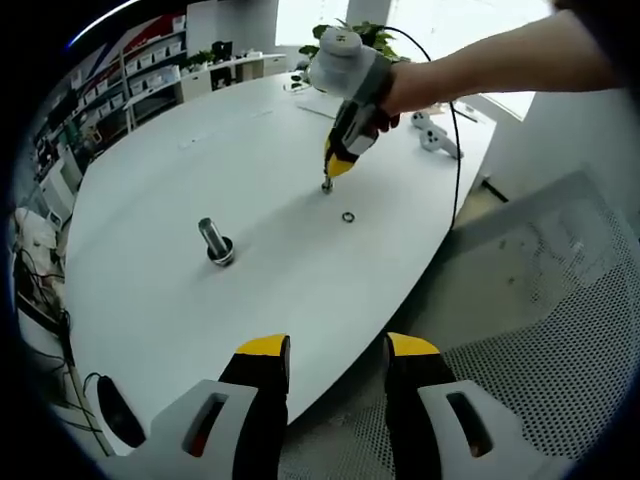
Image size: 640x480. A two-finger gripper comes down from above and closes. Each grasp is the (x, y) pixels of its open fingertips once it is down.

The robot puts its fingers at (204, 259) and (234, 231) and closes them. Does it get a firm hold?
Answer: Yes

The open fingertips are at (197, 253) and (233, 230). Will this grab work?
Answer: Yes

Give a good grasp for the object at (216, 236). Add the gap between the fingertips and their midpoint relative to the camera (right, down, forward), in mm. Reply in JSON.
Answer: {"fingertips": [[205, 260], [223, 223]], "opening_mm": 53, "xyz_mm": [-139, -2, 219]}

